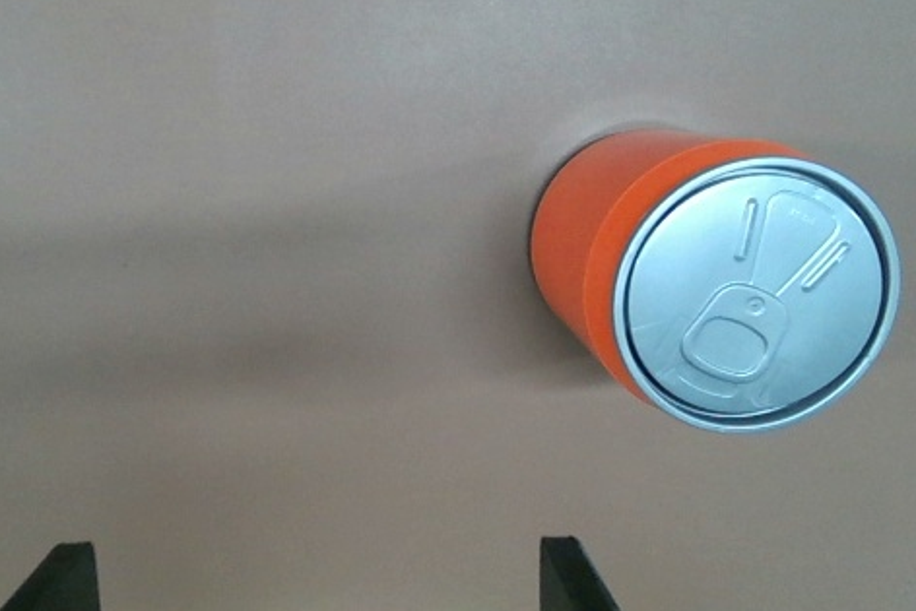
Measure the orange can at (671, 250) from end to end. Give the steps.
Actual size ≈ 25.4 cm
Endpoints: (546, 188), (878, 354)
Apparent size = √((878 - 546)² + (354 - 188)²) = 371 px
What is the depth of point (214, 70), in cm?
60.9
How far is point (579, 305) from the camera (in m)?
0.513
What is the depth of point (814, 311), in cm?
46.9
